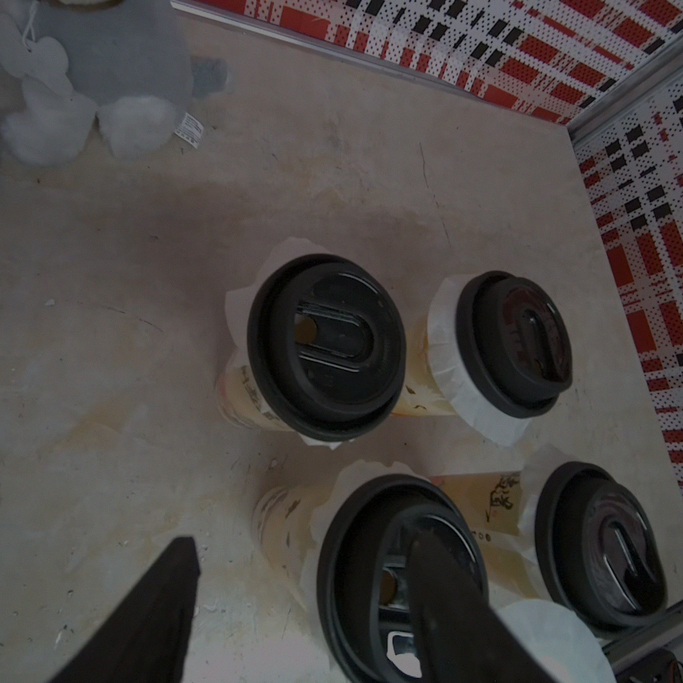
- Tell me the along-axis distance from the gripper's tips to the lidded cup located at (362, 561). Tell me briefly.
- Approximately 1.6 inches.
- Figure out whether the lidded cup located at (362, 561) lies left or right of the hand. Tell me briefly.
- Confirmed: right.
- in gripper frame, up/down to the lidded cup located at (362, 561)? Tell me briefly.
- Estimate: 2.4 inches down.
